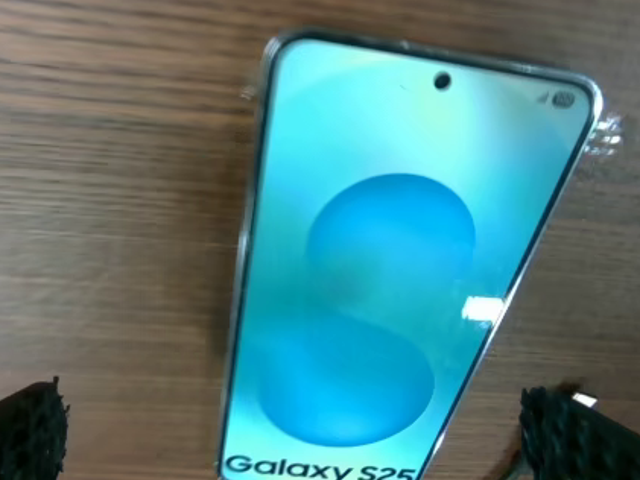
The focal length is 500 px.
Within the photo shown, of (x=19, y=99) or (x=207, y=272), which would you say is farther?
(x=207, y=272)

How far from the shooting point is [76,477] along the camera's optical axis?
16.8 cm

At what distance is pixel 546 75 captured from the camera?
10.0 centimetres

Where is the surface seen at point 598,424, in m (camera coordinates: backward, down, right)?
(-0.078, 0.029, 0.044)

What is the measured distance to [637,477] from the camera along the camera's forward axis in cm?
6.8

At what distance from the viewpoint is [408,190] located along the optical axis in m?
0.110

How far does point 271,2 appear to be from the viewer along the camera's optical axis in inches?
3.80

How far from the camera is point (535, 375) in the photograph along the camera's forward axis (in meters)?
0.159

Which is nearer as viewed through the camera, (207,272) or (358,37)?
(358,37)

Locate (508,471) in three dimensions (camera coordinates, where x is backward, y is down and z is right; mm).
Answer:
(-182, 85, 69)

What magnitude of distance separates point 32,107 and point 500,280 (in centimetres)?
11.6

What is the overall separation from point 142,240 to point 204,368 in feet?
0.151

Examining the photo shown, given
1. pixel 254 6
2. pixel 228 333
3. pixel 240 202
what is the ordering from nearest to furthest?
pixel 254 6, pixel 240 202, pixel 228 333

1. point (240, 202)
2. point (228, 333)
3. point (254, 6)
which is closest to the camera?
point (254, 6)

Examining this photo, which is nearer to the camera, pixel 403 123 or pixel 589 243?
pixel 403 123

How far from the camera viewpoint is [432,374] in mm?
141

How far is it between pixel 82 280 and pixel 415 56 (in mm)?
97

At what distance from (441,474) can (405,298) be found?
9.5cm

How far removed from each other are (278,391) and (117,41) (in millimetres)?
98

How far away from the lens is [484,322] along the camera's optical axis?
0.132 meters

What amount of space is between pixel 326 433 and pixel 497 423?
6.2 centimetres

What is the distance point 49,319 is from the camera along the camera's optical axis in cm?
13.2

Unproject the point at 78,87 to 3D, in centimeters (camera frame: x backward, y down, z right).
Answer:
(-10.2, -3.2, -5.1)
